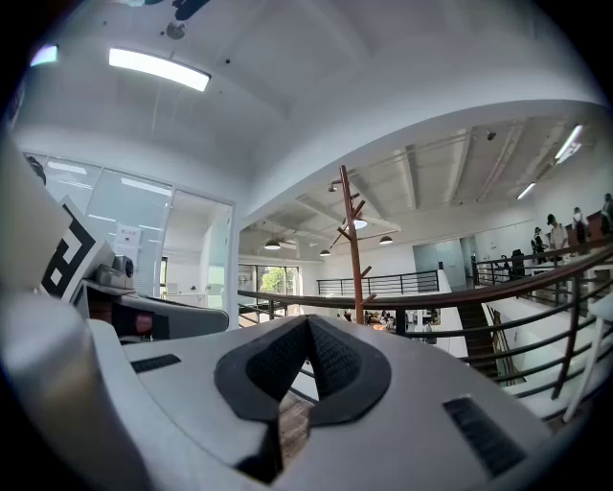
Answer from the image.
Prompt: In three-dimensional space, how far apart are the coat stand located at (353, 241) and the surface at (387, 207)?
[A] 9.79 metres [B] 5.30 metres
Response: B

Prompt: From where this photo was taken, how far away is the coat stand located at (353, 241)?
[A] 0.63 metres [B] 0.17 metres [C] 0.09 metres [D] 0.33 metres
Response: A

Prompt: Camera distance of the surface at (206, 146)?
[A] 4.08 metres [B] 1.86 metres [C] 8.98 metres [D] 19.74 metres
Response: B

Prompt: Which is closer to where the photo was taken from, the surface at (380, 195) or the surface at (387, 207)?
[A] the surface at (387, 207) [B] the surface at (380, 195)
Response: B

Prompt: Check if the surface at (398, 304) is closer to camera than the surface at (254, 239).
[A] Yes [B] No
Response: A

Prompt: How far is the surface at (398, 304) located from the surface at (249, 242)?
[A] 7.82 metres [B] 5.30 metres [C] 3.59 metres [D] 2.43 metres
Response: B

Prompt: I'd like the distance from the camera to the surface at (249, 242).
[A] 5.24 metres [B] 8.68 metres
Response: A

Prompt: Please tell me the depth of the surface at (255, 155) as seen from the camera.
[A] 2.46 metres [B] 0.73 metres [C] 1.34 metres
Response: A

